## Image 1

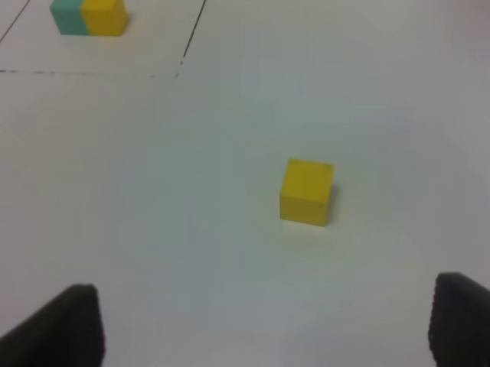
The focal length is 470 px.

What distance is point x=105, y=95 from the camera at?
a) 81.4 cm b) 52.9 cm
b)

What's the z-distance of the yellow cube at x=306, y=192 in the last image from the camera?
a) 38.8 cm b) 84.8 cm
a)

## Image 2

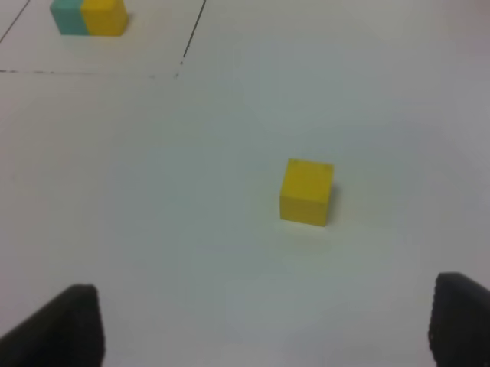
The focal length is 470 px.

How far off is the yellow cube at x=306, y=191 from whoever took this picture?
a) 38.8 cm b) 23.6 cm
a)

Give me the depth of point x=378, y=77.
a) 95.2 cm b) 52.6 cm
b)

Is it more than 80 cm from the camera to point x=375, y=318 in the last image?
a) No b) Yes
a)

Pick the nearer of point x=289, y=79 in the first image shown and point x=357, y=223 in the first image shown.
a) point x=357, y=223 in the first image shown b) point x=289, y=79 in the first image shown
a)

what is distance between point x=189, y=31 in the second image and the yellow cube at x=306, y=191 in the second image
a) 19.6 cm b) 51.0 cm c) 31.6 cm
c)

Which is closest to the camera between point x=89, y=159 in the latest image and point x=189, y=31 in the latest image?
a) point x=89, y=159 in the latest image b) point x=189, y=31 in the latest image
a)

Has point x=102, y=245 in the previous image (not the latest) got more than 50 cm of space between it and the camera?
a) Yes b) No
b)

